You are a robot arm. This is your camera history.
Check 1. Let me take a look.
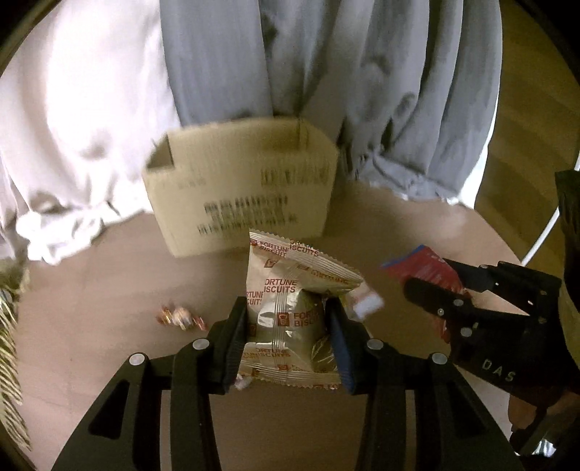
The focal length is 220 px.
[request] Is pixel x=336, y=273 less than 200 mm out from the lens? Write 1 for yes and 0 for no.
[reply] 1
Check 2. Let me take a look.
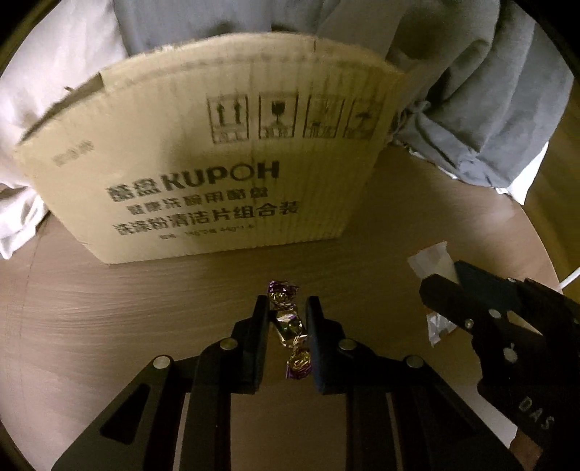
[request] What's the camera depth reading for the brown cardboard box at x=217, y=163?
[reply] 103 mm
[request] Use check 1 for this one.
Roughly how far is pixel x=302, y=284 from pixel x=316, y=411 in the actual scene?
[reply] 165 mm
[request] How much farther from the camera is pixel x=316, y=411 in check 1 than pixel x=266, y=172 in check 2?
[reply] 62 mm
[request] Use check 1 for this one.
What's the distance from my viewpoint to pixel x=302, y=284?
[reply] 107 mm
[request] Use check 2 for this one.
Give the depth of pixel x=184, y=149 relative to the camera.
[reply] 90 mm
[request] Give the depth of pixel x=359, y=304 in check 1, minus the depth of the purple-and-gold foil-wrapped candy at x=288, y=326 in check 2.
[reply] 148 mm
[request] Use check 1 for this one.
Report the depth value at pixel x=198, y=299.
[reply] 263 mm
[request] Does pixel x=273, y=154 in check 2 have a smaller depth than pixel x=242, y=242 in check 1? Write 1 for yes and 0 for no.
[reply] 1
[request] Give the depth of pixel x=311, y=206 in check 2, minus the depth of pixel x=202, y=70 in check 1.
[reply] -99 mm
